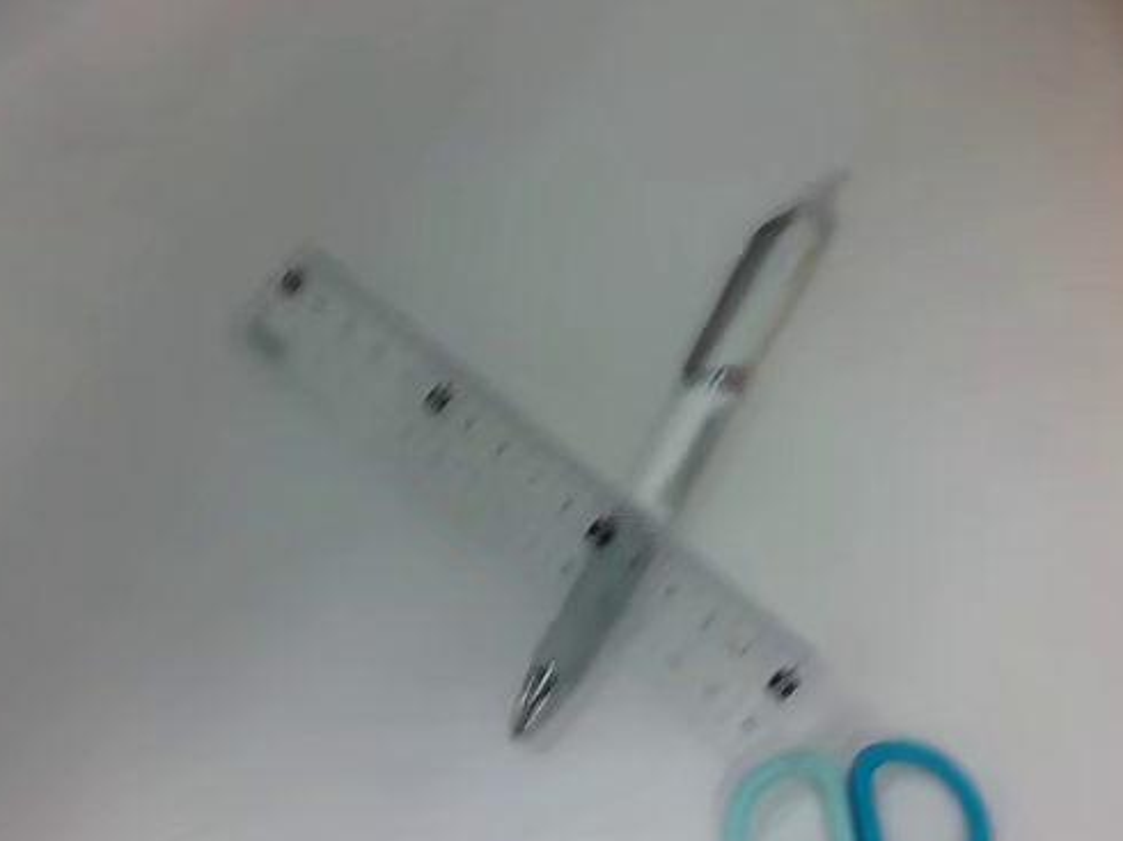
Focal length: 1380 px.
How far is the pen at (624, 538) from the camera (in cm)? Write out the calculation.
Actual size ≈ 14.6 cm
Edges: (515, 737), (822, 181)
Size in the image = √((822 − 515)² + (737 − 181)²) = 635 px
Depth = focal length × actual size / size in the image = 1380 × 14.6 / 635 = 31.7 cm
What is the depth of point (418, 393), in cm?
32.0
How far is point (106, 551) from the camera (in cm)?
31.8
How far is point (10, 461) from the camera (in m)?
0.33
